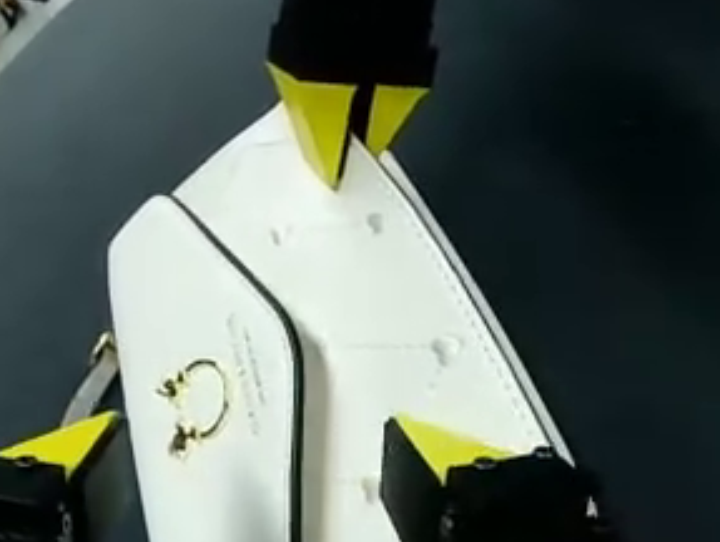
[request] The surface at [174, 144] — depth? Use a full sentence.
[reply] From the lens, the surface at [174, 144] is about 32.5 centimeters away.
[request] How far is the surface at [382, 104] from me, looking through this camera? Use a full sentence.
[reply] From the viewpoint of this photo, the surface at [382, 104] is 16.9 centimeters away.
[request] How far from the camera would you say the surface at [119, 129] is? Use a full sentence.
[reply] As far as I can tell, the surface at [119, 129] is 36.6 centimeters from the camera.
[request] The surface at [645, 297] vs the surface at [277, 445]: how much deeper into the scene is the first? Use a full sentence.
[reply] The extra depth of the surface at [645, 297] over the surface at [277, 445] is 3.3 centimeters.
[request] Quick one: depth of the surface at [119, 79]? Use a full sentence.
[reply] Along the camera's viewing axis, the surface at [119, 79] is 40.5 centimeters out.
[request] Tell me how far into the scene the surface at [179, 382] sits, measured from the camera. Use a full sentence.
[reply] The surface at [179, 382] appears at a camera distance of 16.8 centimeters.
[request] What's the 3D distance the surface at [174, 144] to the surface at [382, 104]? Use a full sentence.
[reply] As the crow flies, the surface at [174, 144] to the surface at [382, 104] is 20.4 centimeters.
